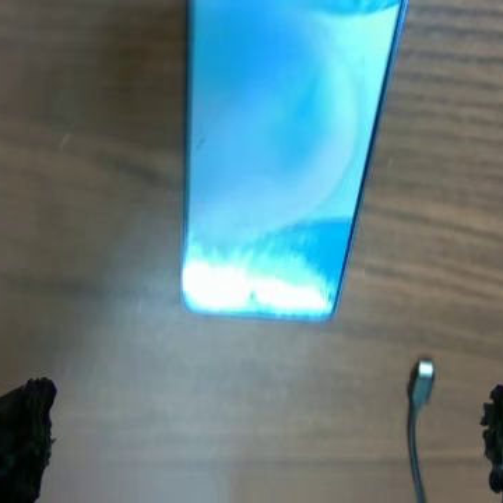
Q1. The phone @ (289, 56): how far above or below the gripper axis, as the wrist camera sees it, in centimetres?
A1. Just 6cm up.

Q2. How far does the hand need to go straight ahead to be even with the phone, in centimetres?
A2. 11cm from the fingertips.

